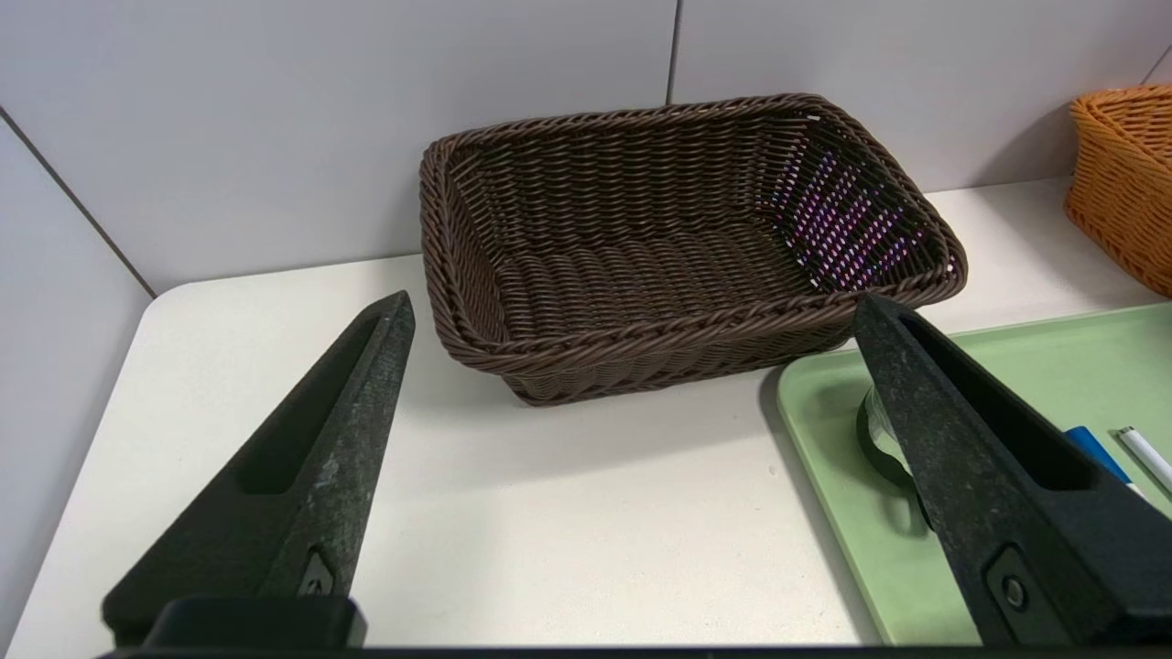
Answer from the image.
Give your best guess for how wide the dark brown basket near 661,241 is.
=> 19.1 centimetres
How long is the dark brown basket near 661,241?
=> 29.9 centimetres
